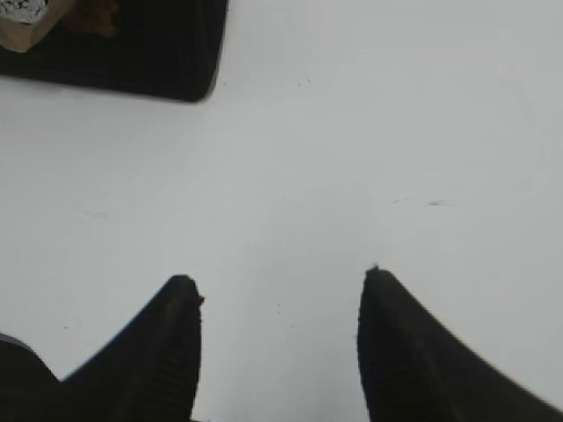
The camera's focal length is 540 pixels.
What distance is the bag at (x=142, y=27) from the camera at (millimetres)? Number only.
373
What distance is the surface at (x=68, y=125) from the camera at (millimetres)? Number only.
416
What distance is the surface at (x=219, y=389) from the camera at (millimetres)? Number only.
333
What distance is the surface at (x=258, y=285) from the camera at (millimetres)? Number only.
366
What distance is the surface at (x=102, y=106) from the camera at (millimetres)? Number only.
426
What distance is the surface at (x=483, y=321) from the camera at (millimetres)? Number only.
365
